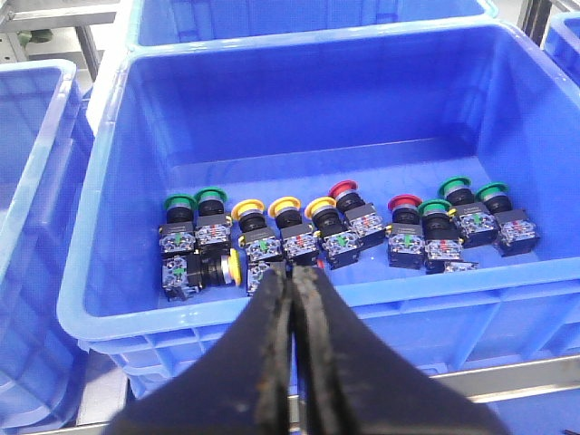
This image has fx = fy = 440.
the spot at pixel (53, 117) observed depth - 40.5 cm
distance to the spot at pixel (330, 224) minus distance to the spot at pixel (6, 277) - 17.6 cm
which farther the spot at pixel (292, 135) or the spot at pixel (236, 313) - The spot at pixel (292, 135)
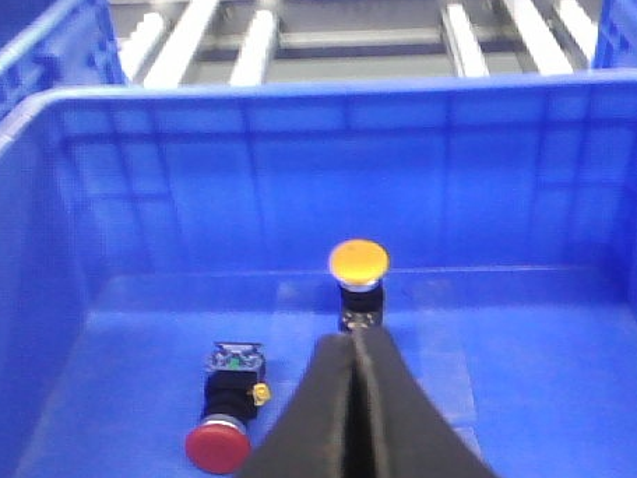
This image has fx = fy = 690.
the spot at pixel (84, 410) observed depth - 46.3 cm
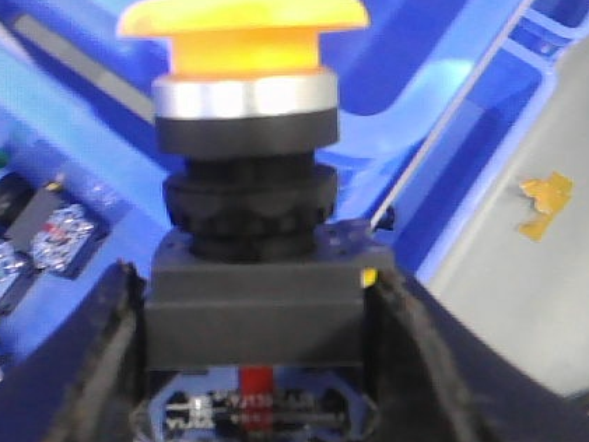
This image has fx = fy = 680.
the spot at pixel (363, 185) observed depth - 29.8 cm
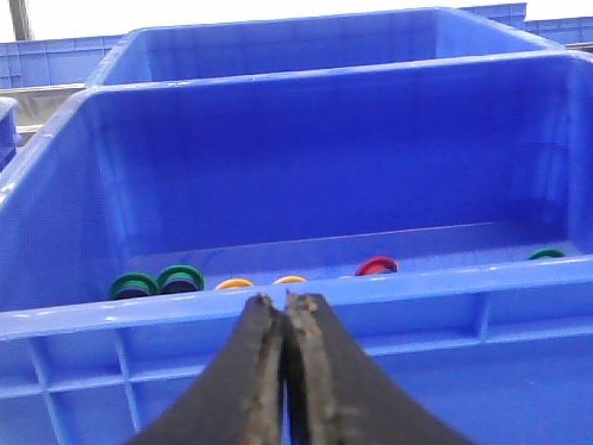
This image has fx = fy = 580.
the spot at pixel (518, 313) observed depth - 22.4 cm
